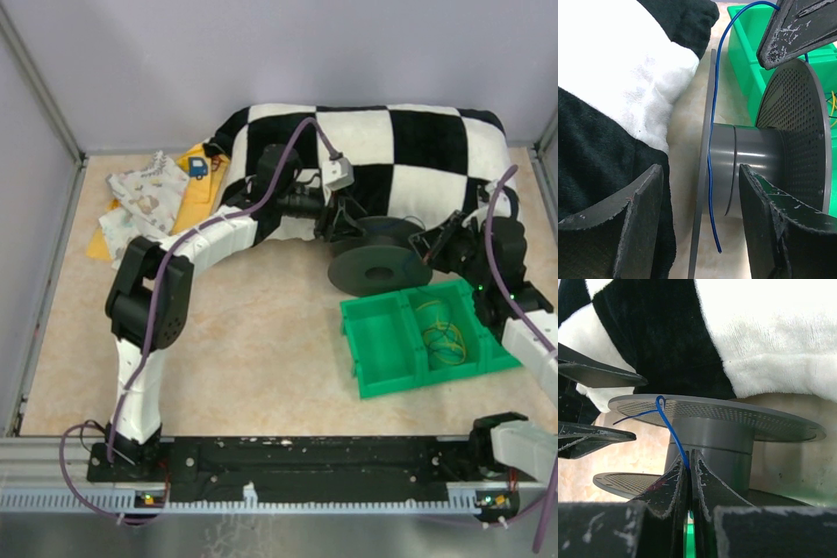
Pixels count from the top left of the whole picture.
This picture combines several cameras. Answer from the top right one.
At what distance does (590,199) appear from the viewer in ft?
0.535

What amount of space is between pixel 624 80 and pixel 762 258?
0.186 meters

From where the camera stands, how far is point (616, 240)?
0.066 meters

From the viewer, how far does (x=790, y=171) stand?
0.569 ft

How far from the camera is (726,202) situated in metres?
0.181

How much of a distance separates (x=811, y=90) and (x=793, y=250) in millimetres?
121

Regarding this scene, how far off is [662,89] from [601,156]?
0.385 feet

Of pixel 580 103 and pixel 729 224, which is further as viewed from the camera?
pixel 729 224

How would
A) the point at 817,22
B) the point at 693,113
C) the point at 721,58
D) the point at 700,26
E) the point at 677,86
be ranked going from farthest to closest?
the point at 721,58, the point at 693,113, the point at 700,26, the point at 677,86, the point at 817,22

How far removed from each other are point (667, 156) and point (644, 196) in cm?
14.2

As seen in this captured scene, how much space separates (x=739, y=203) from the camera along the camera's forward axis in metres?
0.184

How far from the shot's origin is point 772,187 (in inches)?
4.28

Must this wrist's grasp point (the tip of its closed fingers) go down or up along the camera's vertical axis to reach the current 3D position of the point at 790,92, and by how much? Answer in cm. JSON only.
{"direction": "up", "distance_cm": 5.6}

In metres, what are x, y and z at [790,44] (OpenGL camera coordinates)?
(0.060, 0.061, -0.161)

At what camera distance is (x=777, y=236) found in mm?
72

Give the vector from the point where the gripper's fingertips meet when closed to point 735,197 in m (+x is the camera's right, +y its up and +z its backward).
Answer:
(0.026, -0.023, -0.033)

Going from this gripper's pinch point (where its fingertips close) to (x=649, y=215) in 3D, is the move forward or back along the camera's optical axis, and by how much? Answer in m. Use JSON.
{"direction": "back", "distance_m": 0.045}

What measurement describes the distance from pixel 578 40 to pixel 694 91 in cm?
22.0

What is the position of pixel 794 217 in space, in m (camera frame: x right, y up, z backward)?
(0.030, -0.024, -0.076)

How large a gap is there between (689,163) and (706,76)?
158 millimetres

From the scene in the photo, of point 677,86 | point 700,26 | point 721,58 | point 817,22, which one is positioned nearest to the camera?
point 817,22

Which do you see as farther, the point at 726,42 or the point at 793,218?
the point at 726,42

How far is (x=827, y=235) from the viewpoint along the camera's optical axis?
0.044 meters

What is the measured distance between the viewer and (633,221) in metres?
0.081

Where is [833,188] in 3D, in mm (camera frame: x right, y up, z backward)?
(176, -63, -322)

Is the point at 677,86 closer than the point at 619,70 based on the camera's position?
No

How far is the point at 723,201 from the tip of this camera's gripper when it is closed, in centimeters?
4.4
